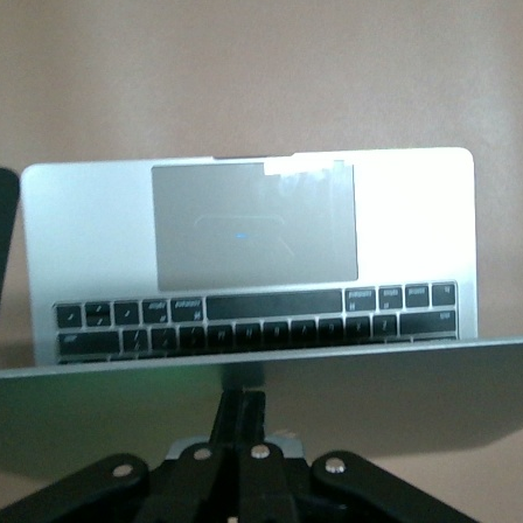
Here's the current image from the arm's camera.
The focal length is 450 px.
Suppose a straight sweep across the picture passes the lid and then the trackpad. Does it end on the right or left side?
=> Left
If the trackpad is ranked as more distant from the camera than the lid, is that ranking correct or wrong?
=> Correct
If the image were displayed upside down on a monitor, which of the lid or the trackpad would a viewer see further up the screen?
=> The lid
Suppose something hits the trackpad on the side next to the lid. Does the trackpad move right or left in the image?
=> Left
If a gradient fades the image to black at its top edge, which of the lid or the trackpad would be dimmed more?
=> The trackpad
